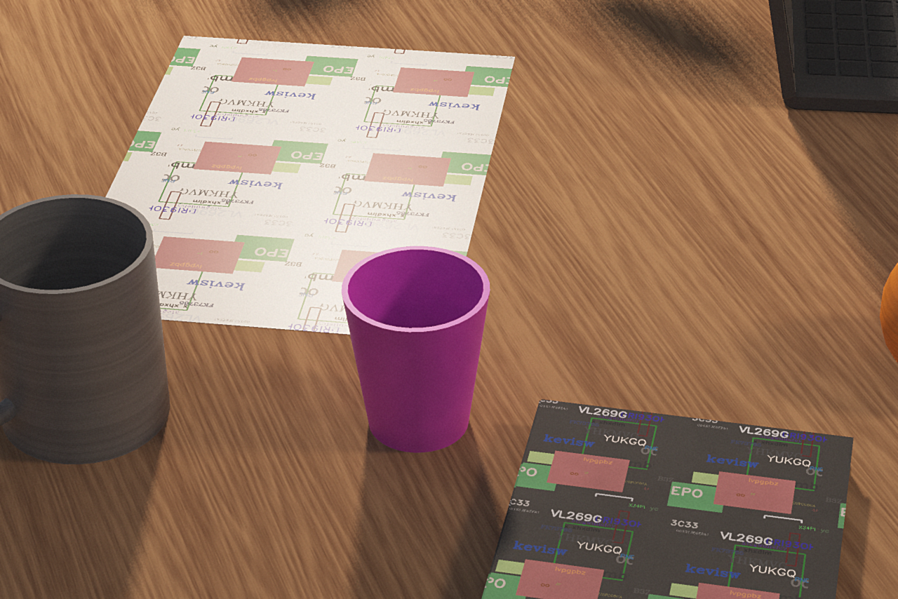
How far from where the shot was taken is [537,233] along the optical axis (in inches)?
50.14

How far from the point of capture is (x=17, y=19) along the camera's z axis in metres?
1.478

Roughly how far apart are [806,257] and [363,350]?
0.946 feet

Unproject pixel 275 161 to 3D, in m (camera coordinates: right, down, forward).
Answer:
(-0.100, -0.080, 1.336)

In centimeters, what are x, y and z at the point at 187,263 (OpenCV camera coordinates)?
(-14.1, -2.0, 125.3)

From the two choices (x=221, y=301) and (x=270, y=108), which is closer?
(x=221, y=301)

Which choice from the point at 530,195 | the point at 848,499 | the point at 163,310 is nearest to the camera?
the point at 848,499

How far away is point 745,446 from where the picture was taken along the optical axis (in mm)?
1095

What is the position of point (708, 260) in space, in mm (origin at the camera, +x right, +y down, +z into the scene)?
(140, -21, 1251)

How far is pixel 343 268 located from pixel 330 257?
13 mm

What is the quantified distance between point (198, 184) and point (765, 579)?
0.451 meters

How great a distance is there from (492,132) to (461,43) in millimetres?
108

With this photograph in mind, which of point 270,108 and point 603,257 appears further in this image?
point 270,108

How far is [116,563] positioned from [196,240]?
0.861 feet

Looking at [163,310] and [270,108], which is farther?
[270,108]

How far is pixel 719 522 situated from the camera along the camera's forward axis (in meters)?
1.051

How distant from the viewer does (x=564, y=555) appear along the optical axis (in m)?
1.034

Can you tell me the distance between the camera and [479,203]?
1299 mm

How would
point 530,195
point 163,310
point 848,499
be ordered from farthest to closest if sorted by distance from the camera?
point 530,195 > point 163,310 > point 848,499

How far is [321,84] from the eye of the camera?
1.407m

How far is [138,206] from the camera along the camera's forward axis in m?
1.299

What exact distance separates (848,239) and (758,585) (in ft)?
1.005

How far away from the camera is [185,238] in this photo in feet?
4.177
